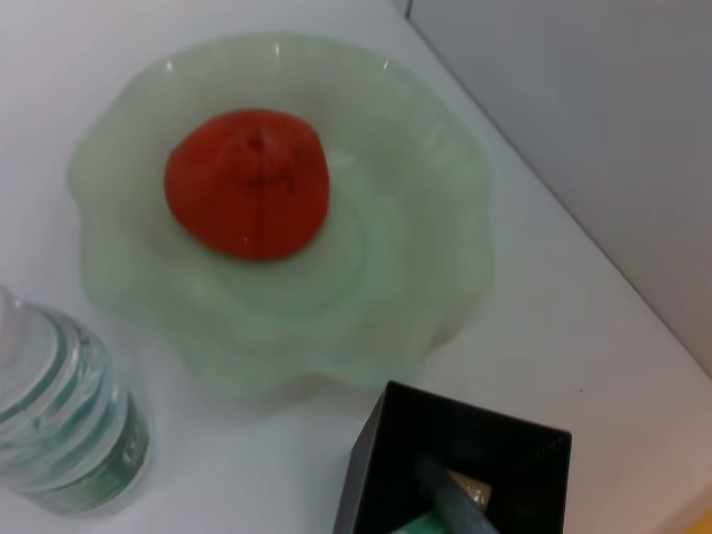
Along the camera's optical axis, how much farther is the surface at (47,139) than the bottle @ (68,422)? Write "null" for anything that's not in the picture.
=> about 7.2 in
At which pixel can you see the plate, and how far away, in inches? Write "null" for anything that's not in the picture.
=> (424,223), 15.7 in
